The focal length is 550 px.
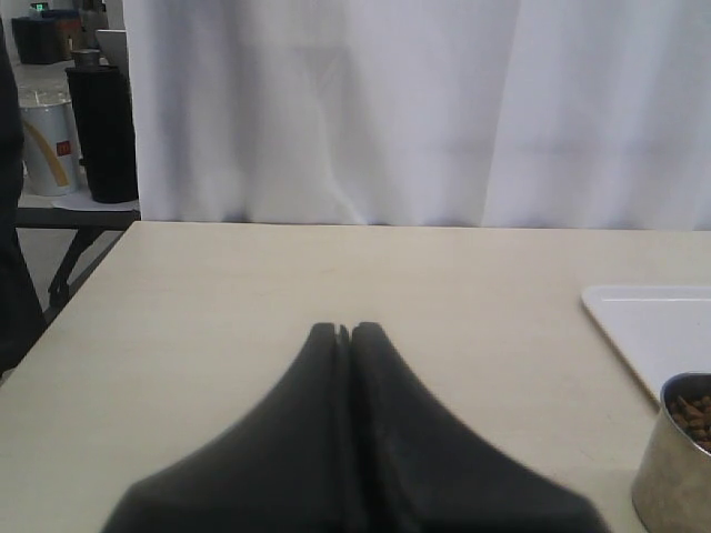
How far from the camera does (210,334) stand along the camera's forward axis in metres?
0.482

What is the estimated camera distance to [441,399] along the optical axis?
1.392 ft

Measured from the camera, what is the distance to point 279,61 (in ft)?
1.945

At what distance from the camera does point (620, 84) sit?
0.631 metres

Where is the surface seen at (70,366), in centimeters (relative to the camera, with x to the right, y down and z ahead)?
(-22.3, 9.9, 43.6)

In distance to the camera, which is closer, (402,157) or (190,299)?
(190,299)

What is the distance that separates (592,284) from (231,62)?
457 millimetres

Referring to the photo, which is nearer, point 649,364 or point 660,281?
point 649,364

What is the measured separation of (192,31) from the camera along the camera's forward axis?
0.575 meters

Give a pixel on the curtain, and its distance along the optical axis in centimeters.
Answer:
[389,111], 62.6 centimeters

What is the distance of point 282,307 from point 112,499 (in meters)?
0.230

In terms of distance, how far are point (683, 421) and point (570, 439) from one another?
8.2cm

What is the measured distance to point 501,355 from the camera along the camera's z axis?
47.6 centimetres

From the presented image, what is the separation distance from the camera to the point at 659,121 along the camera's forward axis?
0.656m

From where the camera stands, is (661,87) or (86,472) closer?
(86,472)

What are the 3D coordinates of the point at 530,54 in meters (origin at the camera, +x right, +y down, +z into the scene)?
(0.195, -0.206, 0.607)

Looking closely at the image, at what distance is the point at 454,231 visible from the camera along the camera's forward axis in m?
0.700

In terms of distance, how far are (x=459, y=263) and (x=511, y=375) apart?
0.621ft
